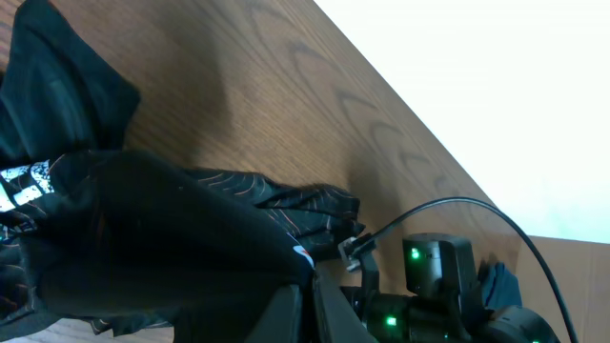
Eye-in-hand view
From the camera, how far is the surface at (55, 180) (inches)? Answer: About 9.8 in from the camera.
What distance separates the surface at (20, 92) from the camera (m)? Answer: About 0.258 m from the camera.
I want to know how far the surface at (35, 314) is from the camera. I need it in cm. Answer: Depth: 24.8 cm.
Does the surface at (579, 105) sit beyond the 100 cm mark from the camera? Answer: no
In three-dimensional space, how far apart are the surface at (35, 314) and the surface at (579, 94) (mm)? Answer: Roughly 715 mm.
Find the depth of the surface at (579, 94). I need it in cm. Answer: Maybe 47.0 cm.
